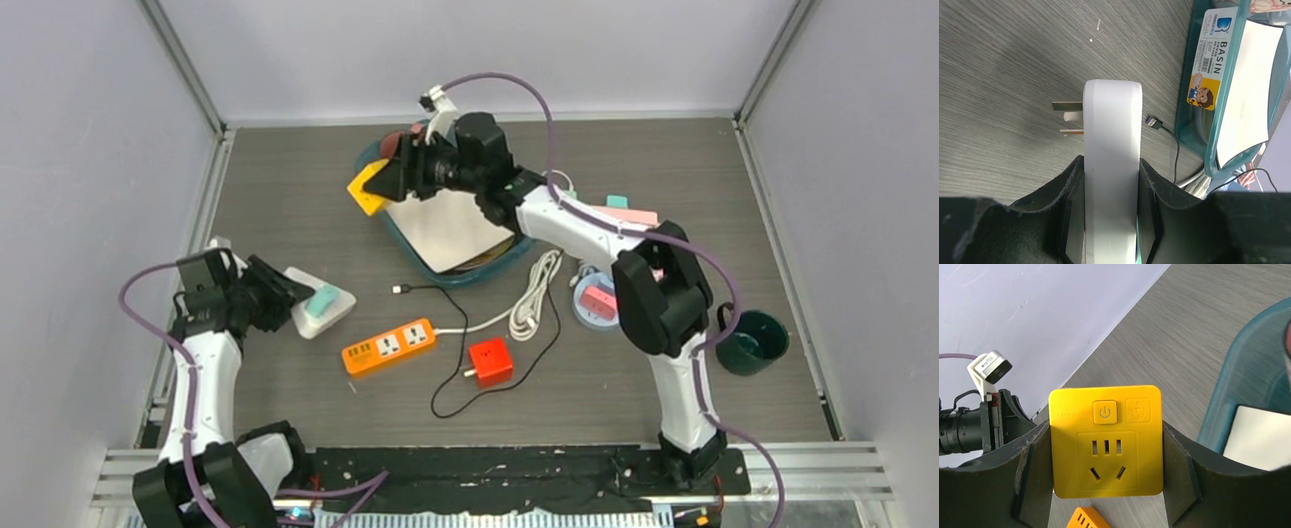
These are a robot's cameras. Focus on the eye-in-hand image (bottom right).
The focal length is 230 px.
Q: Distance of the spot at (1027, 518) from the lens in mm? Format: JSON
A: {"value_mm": 86}
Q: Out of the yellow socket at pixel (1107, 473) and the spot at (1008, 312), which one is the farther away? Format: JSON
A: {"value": "spot at (1008, 312)"}
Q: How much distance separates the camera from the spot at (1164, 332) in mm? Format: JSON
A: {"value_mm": 436}
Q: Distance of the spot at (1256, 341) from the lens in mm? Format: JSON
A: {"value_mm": 245}
